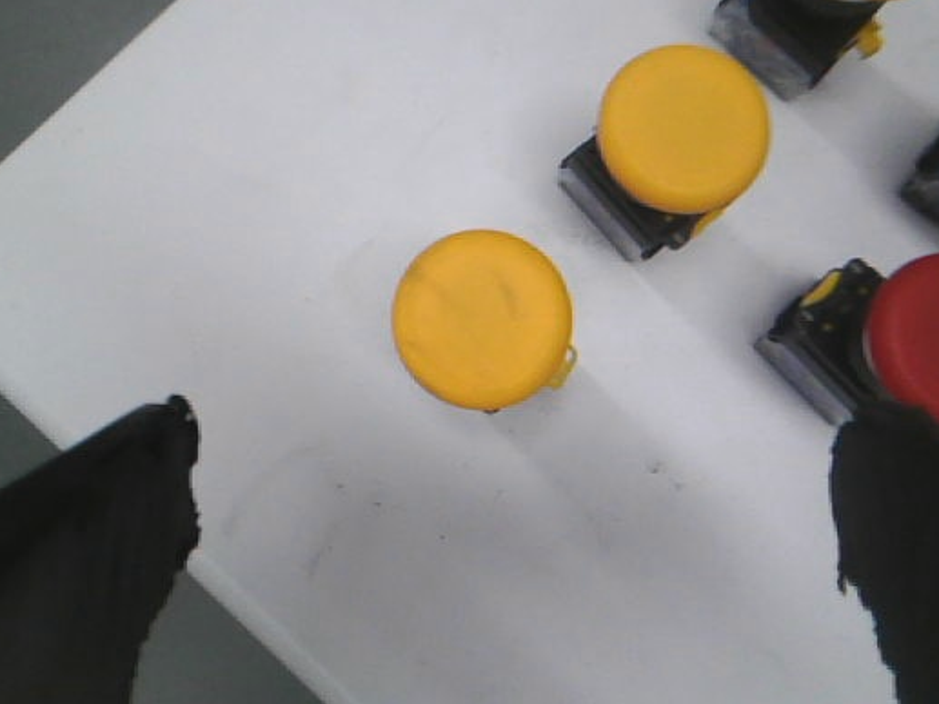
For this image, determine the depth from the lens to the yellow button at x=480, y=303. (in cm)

Approximately 18.6 cm.

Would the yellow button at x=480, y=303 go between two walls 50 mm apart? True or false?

True.

